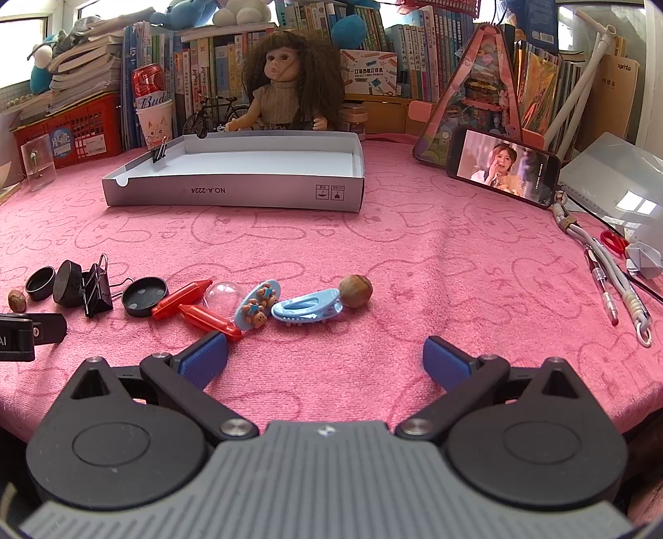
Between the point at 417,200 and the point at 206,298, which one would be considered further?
the point at 417,200

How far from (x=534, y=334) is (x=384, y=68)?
1.893ft

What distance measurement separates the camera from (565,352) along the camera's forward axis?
0.151 meters

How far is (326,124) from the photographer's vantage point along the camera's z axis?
475 millimetres

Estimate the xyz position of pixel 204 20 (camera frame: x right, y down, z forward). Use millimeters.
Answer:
(-293, -575, 513)

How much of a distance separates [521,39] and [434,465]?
82.0cm

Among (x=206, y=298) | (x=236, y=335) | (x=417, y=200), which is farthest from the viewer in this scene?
(x=417, y=200)

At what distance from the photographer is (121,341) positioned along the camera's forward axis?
0.152 metres

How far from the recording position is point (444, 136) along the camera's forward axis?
42.3cm

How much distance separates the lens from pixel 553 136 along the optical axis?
1.620 feet

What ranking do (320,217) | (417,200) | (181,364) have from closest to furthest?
(181,364)
(320,217)
(417,200)

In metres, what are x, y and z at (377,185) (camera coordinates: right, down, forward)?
(0.059, -0.096, 0.364)

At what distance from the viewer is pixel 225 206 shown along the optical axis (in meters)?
0.300

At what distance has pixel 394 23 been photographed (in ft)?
1.788

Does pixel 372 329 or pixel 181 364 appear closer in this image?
pixel 181 364

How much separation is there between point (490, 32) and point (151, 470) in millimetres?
522

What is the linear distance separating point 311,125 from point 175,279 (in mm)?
403

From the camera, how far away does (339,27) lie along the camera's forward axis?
1.605ft

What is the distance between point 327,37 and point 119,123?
504 millimetres

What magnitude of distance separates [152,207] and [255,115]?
31.1 cm

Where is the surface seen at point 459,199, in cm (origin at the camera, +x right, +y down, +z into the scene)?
(15.8, -7.8, 34.4)

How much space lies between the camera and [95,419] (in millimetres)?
47

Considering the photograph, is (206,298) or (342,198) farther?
(342,198)
